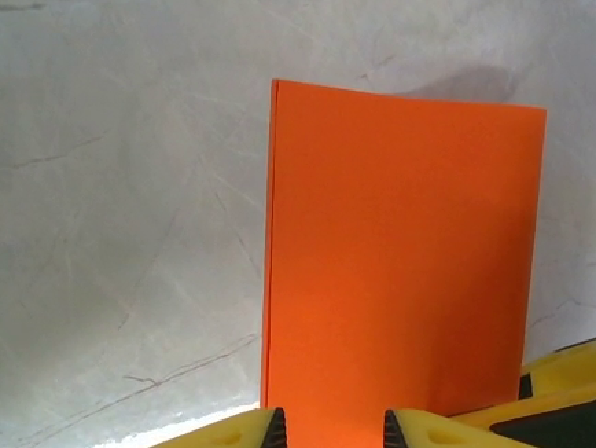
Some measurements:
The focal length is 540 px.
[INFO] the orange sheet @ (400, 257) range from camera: 0.156 metres
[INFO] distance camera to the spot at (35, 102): 0.103 metres
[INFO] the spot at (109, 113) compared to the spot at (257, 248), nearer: the spot at (109, 113)
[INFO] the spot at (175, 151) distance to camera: 0.119 metres
